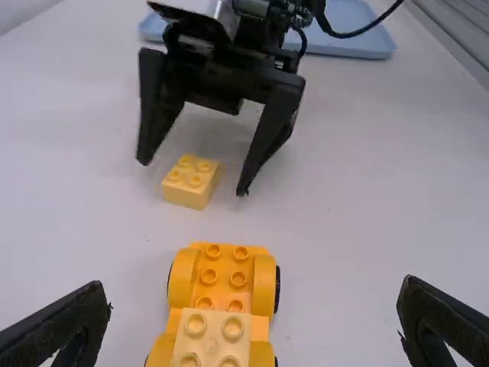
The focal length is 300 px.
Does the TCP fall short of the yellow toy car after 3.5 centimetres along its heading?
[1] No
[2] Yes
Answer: 2
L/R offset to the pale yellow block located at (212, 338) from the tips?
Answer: left by 1.7 centimetres
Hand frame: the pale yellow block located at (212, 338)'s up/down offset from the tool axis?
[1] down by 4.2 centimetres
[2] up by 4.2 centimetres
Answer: 1
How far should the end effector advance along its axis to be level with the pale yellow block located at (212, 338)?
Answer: 1.6 centimetres
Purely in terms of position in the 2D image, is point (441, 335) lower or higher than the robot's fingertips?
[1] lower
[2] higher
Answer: 1
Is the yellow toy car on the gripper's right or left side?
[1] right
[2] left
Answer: 2
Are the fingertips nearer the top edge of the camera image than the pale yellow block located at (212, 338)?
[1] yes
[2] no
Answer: 1
